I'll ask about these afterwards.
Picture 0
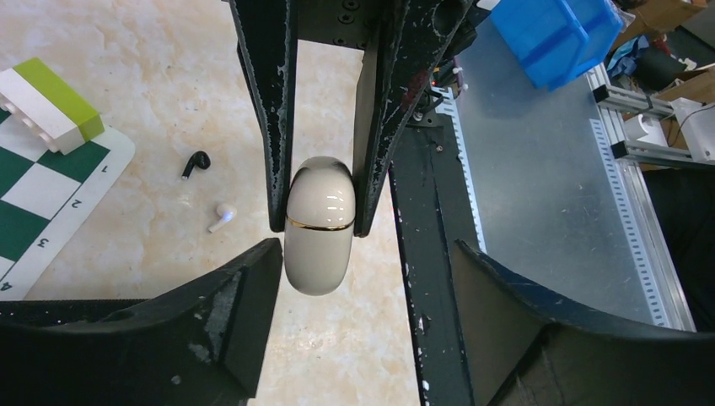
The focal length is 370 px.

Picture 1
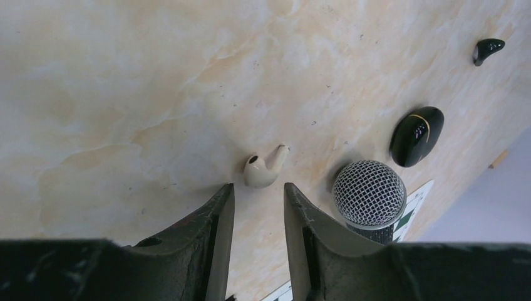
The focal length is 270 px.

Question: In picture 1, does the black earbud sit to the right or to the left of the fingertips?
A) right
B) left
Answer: A)

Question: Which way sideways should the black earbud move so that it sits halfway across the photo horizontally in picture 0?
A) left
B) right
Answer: B)

